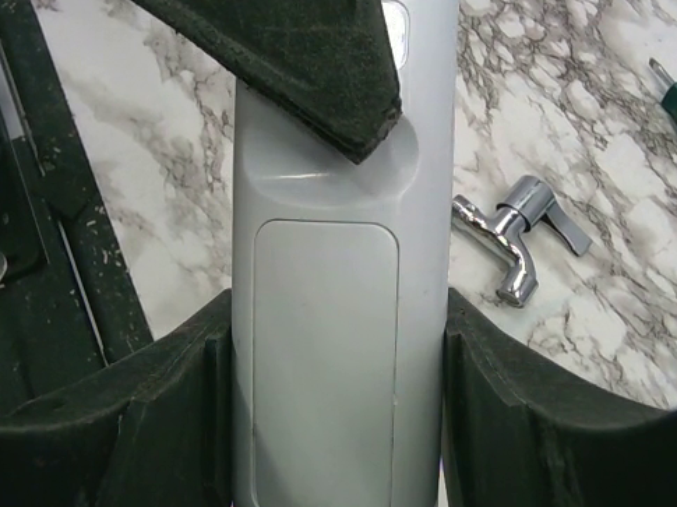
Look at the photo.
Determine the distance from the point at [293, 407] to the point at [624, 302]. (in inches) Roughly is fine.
Close to 13 inches.

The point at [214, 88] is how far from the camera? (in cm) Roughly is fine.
It's 42 centimetres away.

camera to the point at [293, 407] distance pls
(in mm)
Somewhere near 107 millimetres.

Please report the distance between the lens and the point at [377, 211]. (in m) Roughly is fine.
About 0.10 metres.

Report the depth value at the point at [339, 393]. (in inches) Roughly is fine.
The point at [339, 393] sits about 4 inches away.

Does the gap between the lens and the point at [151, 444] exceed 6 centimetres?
yes

